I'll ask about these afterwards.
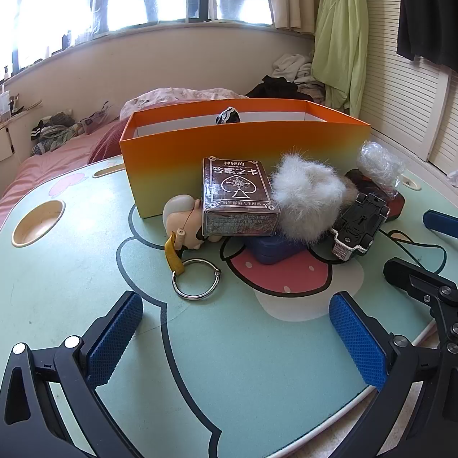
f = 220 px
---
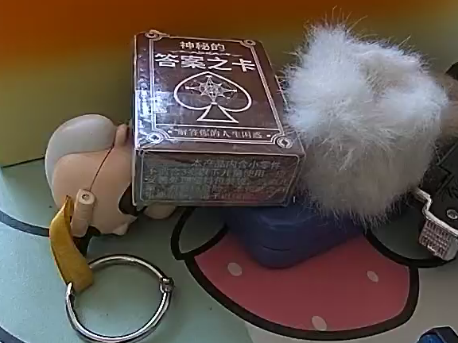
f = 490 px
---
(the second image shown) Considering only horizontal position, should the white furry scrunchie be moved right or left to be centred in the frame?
Left.
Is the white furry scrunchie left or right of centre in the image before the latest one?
Right.
